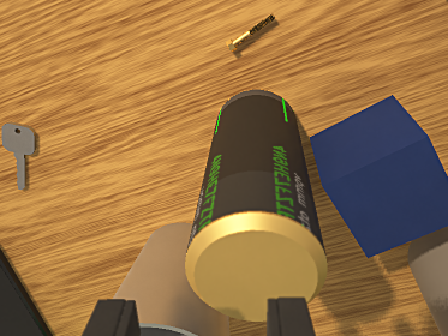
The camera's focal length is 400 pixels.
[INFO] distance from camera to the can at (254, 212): 13.8 cm
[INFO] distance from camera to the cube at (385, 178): 20.8 cm
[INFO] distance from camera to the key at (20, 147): 28.2 cm
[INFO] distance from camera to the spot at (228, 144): 18.9 cm
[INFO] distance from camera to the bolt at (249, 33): 22.6 cm
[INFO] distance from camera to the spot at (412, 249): 30.0 cm
